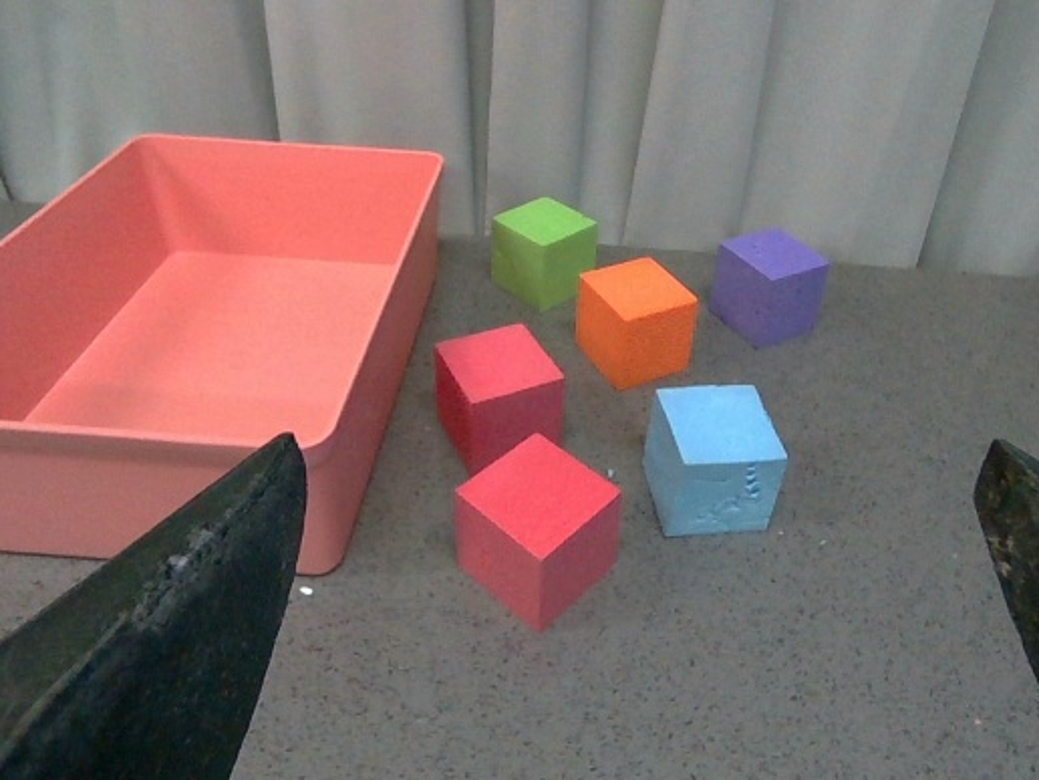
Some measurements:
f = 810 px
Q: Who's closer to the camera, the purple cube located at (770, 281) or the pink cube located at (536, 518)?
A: The pink cube.
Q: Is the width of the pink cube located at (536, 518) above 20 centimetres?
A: No.
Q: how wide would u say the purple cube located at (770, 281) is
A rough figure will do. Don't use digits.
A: Eight centimetres.
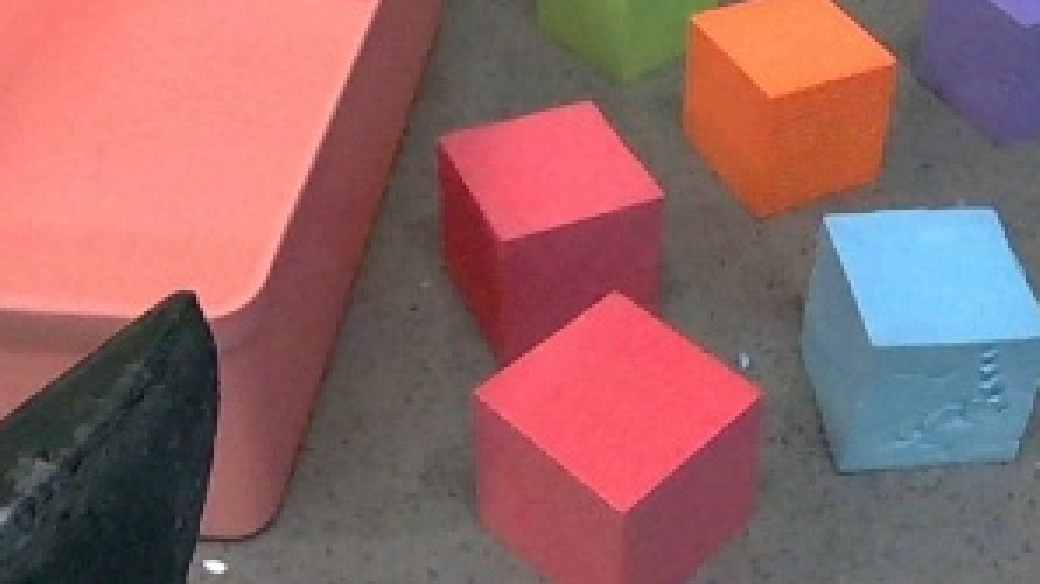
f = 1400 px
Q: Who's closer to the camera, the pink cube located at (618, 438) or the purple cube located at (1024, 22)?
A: The pink cube.
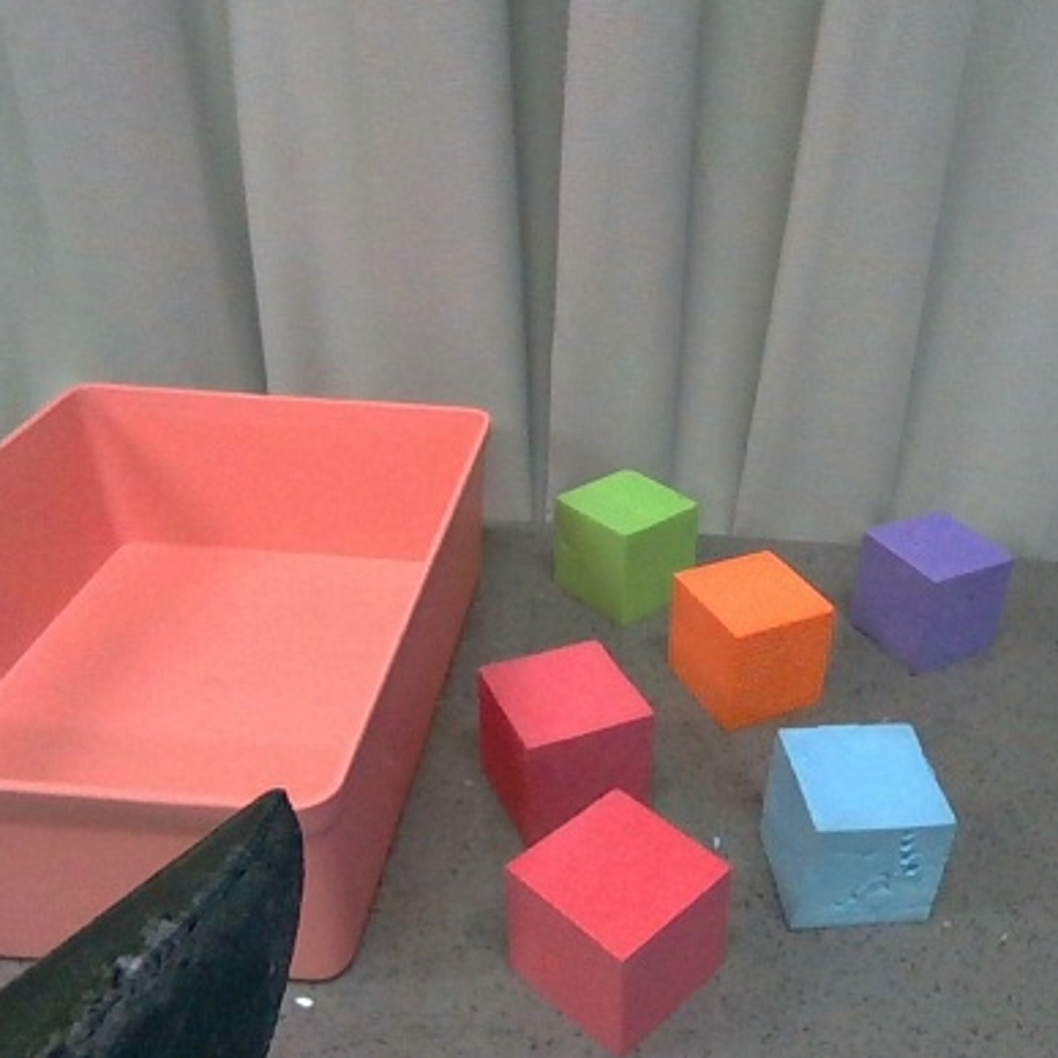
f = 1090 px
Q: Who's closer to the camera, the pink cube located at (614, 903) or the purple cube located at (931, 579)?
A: The pink cube.
